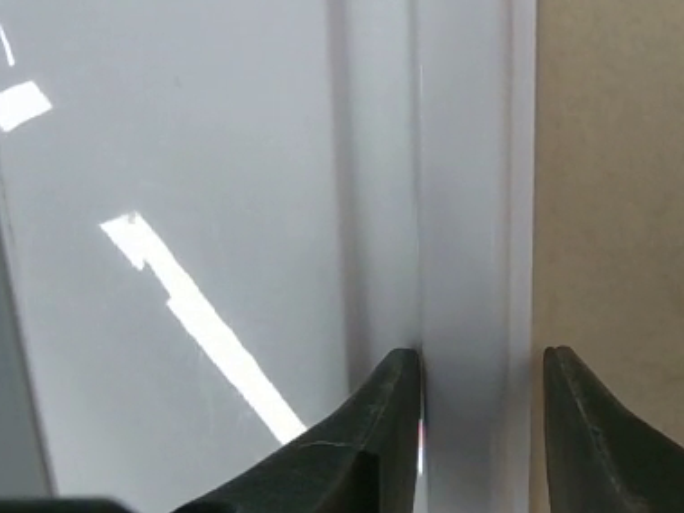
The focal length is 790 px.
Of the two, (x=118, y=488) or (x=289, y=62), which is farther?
(x=118, y=488)

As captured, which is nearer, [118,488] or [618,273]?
[618,273]

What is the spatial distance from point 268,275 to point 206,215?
0.052 ft

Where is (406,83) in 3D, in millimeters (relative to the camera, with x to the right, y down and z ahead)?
(12, -31, 142)

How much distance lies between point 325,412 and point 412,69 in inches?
2.76

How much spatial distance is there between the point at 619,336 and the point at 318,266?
62 mm

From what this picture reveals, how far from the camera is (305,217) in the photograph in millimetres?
151

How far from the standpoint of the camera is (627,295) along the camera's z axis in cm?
15.1

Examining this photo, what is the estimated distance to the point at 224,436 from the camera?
16.6cm

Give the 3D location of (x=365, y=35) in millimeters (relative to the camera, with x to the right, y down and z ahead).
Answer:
(5, -39, 141)

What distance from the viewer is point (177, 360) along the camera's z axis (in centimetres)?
16.2

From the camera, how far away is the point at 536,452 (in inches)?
6.29

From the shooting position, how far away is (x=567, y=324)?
0.155 meters

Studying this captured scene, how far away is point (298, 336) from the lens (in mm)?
158

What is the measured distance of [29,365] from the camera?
16.7cm

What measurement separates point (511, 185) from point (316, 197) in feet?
0.120

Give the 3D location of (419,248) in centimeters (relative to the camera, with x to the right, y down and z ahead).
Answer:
(1.5, -0.2, 15.0)

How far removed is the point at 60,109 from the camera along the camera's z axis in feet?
0.497

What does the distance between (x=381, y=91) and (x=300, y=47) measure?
0.052 ft

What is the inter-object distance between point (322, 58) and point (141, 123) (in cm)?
3.5
